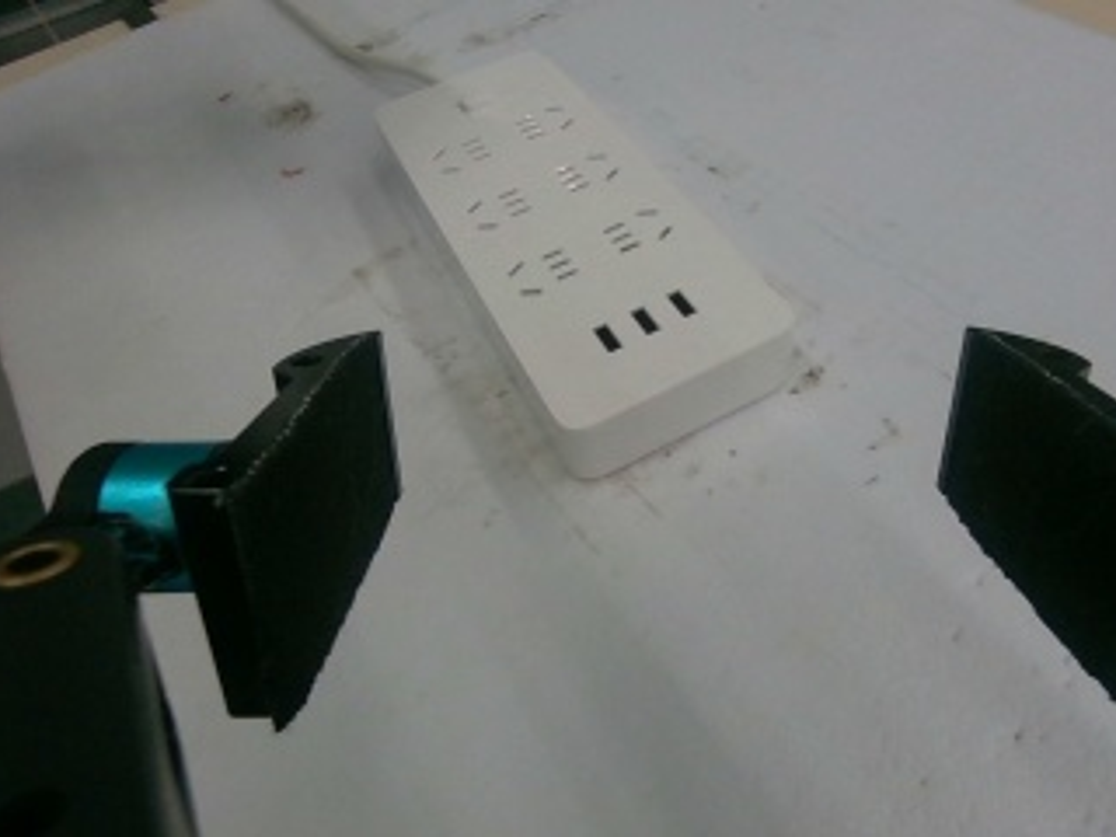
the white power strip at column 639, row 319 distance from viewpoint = 25.0 cm
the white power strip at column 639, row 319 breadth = 8.5 cm
